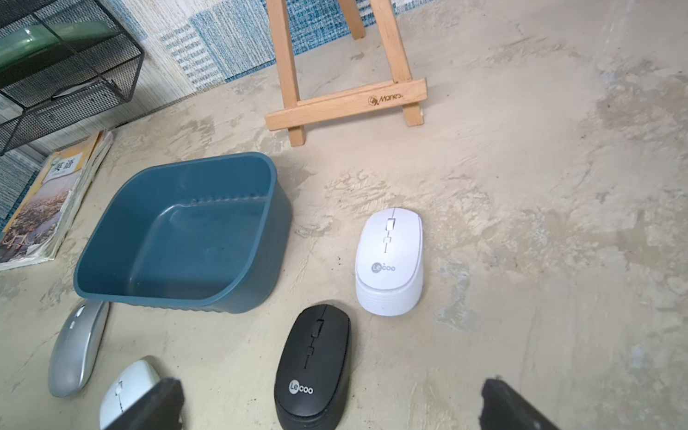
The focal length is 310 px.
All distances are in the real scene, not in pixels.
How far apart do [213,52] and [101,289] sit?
430 millimetres

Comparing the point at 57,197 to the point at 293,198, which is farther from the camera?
the point at 57,197

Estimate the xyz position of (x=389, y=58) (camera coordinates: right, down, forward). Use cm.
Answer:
(4.8, -15.9, 34.5)

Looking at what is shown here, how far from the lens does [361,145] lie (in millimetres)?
394

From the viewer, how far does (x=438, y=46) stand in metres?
0.444

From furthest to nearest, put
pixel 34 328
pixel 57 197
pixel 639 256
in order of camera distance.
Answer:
pixel 57 197 > pixel 34 328 > pixel 639 256

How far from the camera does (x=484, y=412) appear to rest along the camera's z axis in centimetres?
9.5

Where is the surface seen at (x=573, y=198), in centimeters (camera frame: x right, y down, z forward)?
(20.0, -1.3, 28.1)

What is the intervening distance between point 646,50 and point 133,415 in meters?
0.490

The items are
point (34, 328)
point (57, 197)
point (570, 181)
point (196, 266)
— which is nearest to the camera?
point (570, 181)

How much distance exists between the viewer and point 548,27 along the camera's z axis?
0.396 m

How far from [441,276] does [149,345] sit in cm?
32.5

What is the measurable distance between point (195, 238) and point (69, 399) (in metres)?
0.216

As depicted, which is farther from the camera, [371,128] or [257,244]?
[371,128]

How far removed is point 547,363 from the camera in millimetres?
227

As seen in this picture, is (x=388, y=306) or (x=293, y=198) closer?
(x=388, y=306)

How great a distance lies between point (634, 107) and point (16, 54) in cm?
73.8

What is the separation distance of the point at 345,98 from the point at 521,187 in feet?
0.652

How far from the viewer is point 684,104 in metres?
0.294

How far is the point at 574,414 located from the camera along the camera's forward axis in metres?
0.209

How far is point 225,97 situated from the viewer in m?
0.564

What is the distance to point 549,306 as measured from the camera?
245 millimetres

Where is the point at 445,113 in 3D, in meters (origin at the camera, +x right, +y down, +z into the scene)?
(0.119, -0.112, 0.378)
